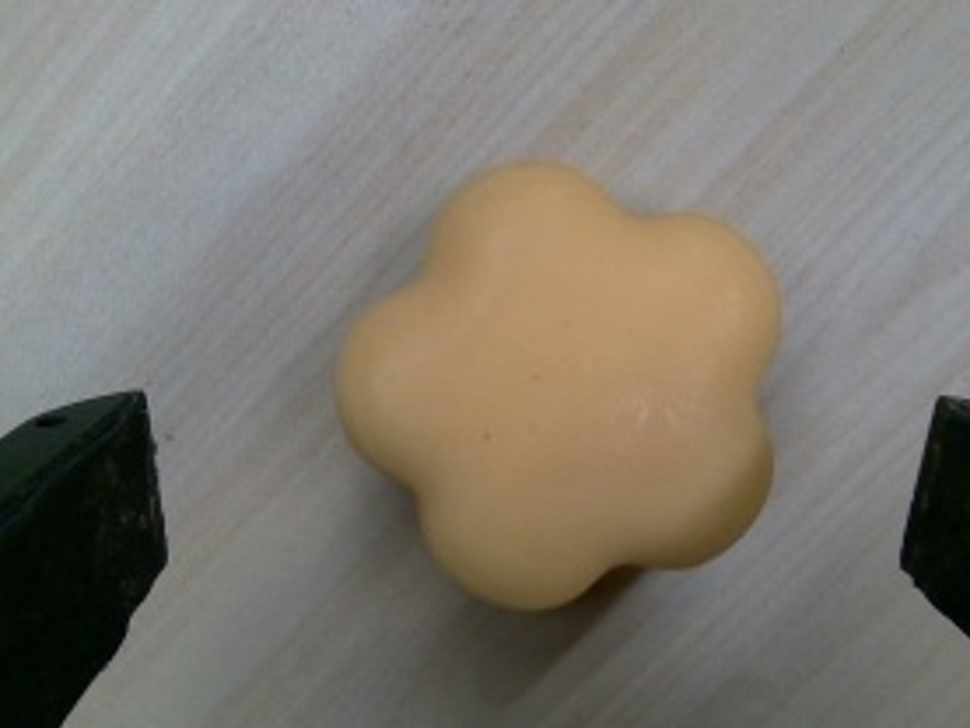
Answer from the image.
> Before I do anything, I need to know how wide the flower-shaped soap @ <551, 369> is. Measure in m. Roughly is fine. Digits only.
0.06
